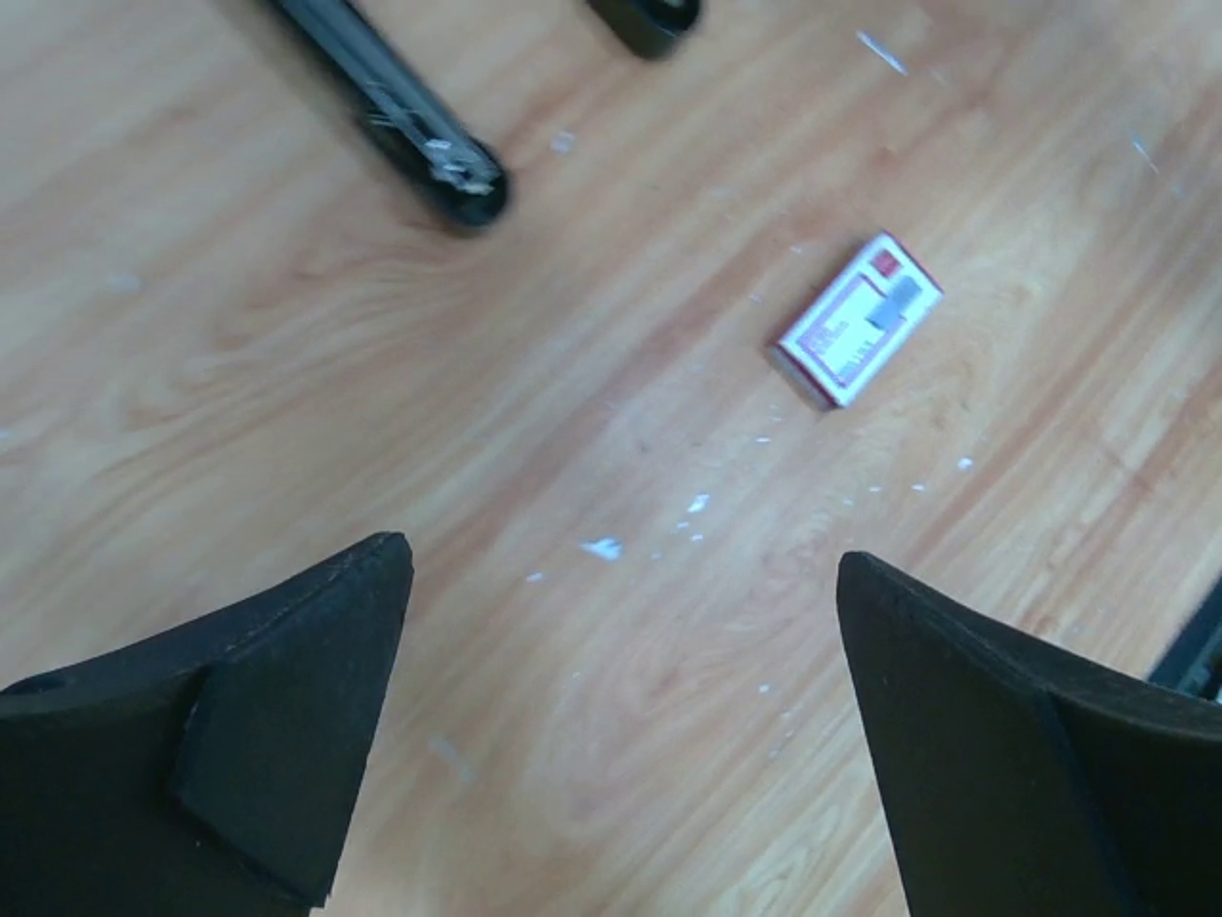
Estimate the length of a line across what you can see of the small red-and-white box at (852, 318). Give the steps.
Actual size ≈ 3.9 cm
Endpoints: (823, 291), (892, 354)
Size in the image = √((892 − 823)² + (354 − 291)²) = 93 px
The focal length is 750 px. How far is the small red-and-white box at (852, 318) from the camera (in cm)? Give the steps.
Depth = focal length × actual size / size in the image = 750 × 3.9 / 93 = 31.5 cm
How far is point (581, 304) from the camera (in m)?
0.291
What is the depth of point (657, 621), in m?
0.290
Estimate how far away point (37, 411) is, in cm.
24.4
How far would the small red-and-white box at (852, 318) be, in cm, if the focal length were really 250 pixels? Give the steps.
Depth = focal length × actual size / size in the image = 250 × 3.9 / 93 = 10.5 cm
